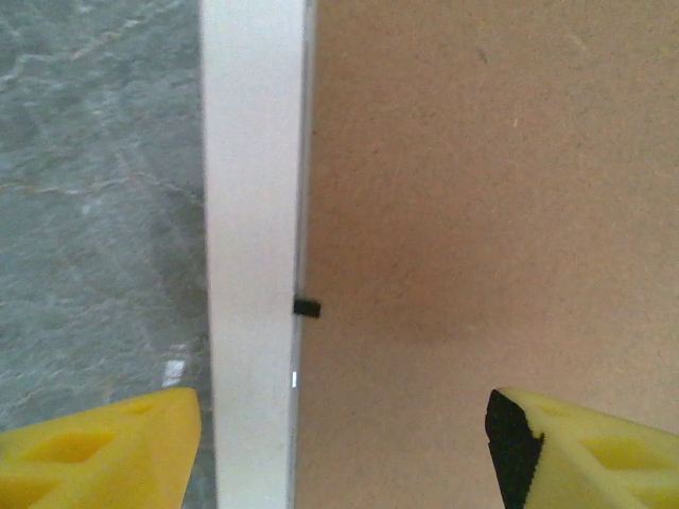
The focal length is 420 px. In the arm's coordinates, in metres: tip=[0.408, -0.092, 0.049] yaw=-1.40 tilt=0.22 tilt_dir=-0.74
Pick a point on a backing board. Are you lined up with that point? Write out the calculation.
Backing board: pixel (488, 191)
Where the gripper would land: (322, 342)
Error right in the image ≈ 0.046 m
Error up in the image ≈ 0.043 m
Image right, in the arm's axes = (cos(yaw), sin(yaw)) = (cos(-1.40), sin(-1.40)) = (0.170, -0.985)
Image up, in the arm's axes = (-sin(yaw), cos(yaw)) = (0.985, 0.170)
Move = error right × image right + error up × image up = 0.046 × (0.170, -0.985) + 0.043 × (0.985, 0.170) = (0.050, -0.038) m
Target = tip + move = (0.408, -0.092) + (0.050, -0.038) = (0.458, -0.130) m
Distance to move = √(0.050² + (-0.038)²) = 0.063 m
Lined up (within 0.02 m)? 0.063 ≥ 0.02, so no
